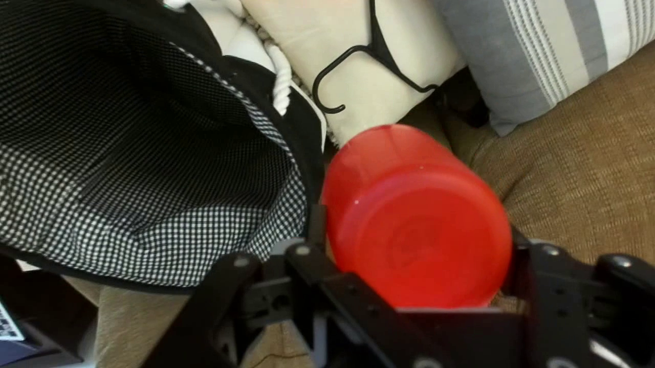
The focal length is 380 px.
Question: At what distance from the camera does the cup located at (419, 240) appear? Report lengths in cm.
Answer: 13.3 centimeters.

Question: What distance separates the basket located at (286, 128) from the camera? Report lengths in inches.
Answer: 12.1 inches.

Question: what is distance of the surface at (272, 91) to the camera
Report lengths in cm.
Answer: 33.8 centimeters.

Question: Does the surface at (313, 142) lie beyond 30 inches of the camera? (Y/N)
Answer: N.

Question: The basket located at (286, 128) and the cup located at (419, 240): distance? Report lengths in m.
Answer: 0.198 meters.

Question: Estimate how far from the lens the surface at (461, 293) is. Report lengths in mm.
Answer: 136 millimeters.

